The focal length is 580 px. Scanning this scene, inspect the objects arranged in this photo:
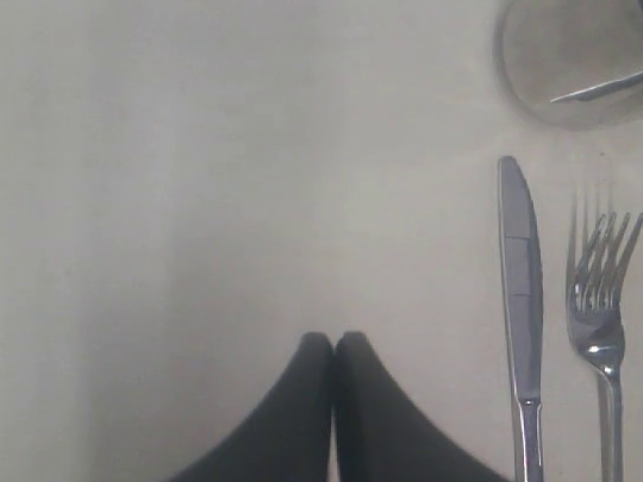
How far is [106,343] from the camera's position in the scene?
209 mm

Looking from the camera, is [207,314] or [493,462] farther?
[493,462]

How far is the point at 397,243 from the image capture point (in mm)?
234

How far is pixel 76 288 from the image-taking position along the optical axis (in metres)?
0.21

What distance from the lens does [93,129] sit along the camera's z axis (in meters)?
0.21

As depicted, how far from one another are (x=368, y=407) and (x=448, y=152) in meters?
0.17

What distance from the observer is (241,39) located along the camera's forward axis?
0.22 m

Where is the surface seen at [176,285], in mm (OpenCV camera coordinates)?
(-52, 16, 215)

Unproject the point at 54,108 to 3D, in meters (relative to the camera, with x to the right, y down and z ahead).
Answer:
(-0.093, -0.046, 0.208)

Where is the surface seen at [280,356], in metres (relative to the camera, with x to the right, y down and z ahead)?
(-0.015, 0.043, 0.222)

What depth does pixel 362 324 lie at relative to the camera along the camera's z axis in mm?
230

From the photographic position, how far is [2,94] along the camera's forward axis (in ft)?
0.67

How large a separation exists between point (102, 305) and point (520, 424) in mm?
172

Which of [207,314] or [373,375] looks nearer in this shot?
[373,375]

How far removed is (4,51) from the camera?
20.6 centimetres

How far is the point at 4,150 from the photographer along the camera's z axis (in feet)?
0.67

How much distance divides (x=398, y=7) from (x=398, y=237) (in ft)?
0.31

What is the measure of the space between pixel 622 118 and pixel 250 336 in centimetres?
16.8

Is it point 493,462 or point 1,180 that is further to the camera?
point 493,462

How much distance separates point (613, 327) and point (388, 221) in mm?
113

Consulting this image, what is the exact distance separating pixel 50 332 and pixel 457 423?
0.515 feet

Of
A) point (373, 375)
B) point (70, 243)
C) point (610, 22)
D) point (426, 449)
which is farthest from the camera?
point (70, 243)

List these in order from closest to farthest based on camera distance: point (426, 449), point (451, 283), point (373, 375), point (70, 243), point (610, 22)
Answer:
1. point (426, 449)
2. point (373, 375)
3. point (610, 22)
4. point (70, 243)
5. point (451, 283)
